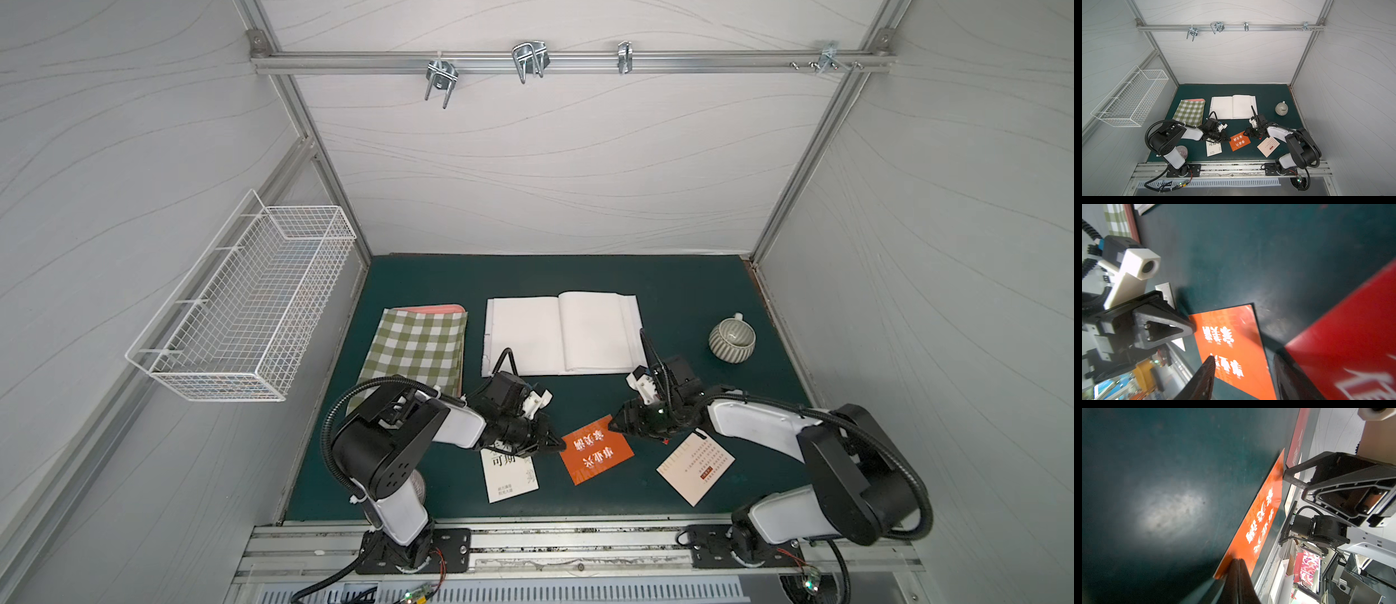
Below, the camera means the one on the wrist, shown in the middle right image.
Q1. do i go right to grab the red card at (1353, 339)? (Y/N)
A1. Y.

